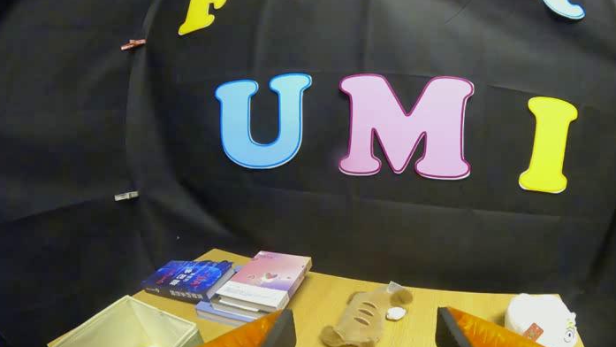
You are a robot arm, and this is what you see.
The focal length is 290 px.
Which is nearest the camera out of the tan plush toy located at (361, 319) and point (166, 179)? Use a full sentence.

Of the two, the tan plush toy located at (361, 319) and point (166, 179), the one nearest the camera is the tan plush toy located at (361, 319).

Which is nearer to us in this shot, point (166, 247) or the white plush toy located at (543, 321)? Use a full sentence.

Between point (166, 247) and the white plush toy located at (543, 321), the one that comes first in depth is the white plush toy located at (543, 321).

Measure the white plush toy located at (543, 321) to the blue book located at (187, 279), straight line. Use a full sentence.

The actual distance between the white plush toy located at (543, 321) and the blue book located at (187, 279) is close to 848 millimetres.

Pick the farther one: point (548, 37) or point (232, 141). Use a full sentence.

Between point (548, 37) and point (232, 141), the more distant from the lens is point (232, 141).

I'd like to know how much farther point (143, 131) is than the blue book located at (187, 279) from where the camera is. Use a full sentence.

Taking the blue book located at (187, 279) as the reference, point (143, 131) is farther away by 356 millimetres.

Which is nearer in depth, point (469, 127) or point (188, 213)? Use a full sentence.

Between point (469, 127) and point (188, 213), the one more in the foreground is point (469, 127).

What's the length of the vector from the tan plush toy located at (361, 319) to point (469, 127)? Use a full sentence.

The distance separating the tan plush toy located at (361, 319) and point (469, 127) is roughly 592 millimetres.

